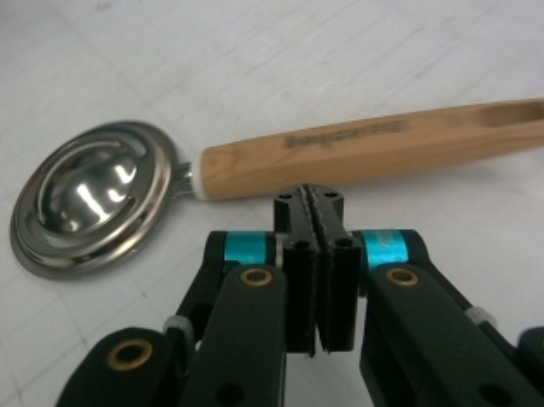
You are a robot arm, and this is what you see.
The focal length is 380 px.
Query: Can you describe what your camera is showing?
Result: My closed black gripper is in front of a metal kitchen utensil with a wooden handle, lying on a white surface.
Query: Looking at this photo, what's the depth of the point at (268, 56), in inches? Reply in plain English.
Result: Estimated at 7.3 inches.
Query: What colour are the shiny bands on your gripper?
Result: They are bright blue.
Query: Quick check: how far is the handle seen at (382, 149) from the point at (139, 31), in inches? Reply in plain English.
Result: It comes to 6.4 inches.
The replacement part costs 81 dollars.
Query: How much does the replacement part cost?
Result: The replacement part costs 81 dollars.
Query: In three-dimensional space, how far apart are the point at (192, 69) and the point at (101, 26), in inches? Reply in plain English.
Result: The distance is about 3.1 inches.
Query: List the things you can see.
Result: Egg separator-like utensil, black gripper, white surface.
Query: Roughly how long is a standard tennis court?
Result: About 24 metres.
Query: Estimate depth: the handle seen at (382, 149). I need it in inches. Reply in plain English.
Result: 4.8 inches.
